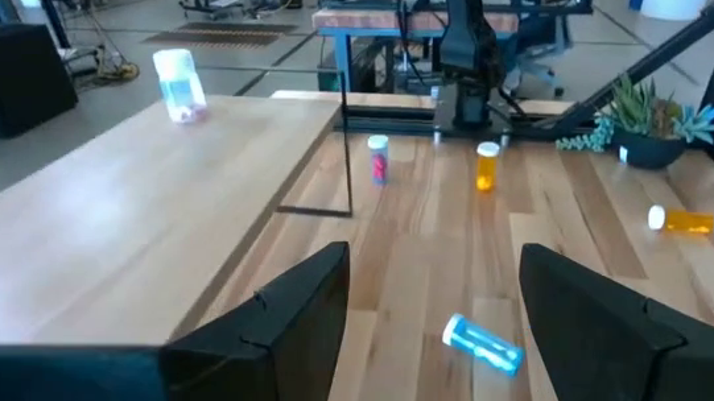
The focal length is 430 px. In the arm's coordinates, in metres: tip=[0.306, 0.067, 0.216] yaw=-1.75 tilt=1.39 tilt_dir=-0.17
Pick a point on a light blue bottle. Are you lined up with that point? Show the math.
Light blue bottle: at (467, 337)
Where the gripper would land if lowered straight down: below the image
Error right in the image ≈ 0.038 m
Error up in the image ≈ 0.158 m
Image right, in the arm's axes = (cos(yaw), sin(yaw)) = (cos(-1.75), sin(-1.75)) = (-0.178, -0.984)
Image up, in the arm's axes = (-sin(yaw), cos(yaw)) = (0.984, -0.178)
Move = error right * image right + error up * image up = 0.038 * (-0.178, -0.984) + 0.158 * (0.984, -0.178) = (0.149, -0.066) m
New position = tip + move = (0.306, 0.067) + (0.149, -0.066) = (0.455, 0.001) m
Distance to move = sqrt(0.149^2 + (-0.066)^2) = 0.163 m
Lined up (within 0.02 m)? 0.163 >= 0.02, so no
